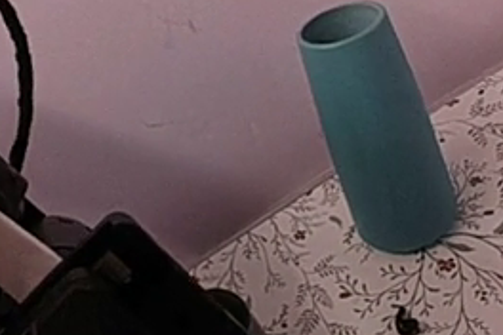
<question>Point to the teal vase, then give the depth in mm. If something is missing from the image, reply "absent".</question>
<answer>(x=380, y=128), 498 mm</answer>
